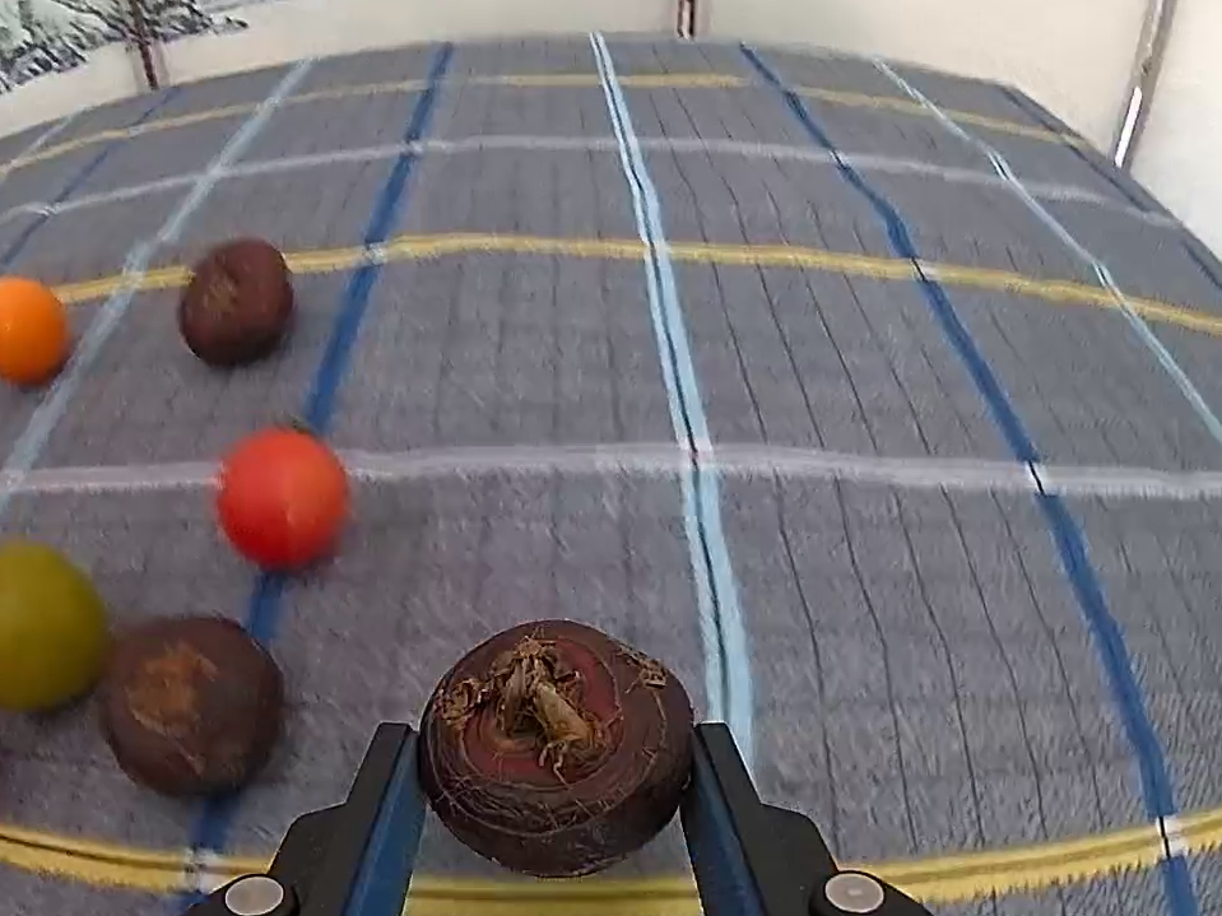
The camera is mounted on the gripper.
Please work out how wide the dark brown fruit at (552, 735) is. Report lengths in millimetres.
Around 39 millimetres across.
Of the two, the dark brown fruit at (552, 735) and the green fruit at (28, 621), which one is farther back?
I think the green fruit.
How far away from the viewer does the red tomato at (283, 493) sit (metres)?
I'd estimate 0.165 metres.
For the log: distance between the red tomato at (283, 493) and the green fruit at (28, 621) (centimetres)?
Somewhere around 6.4 centimetres.
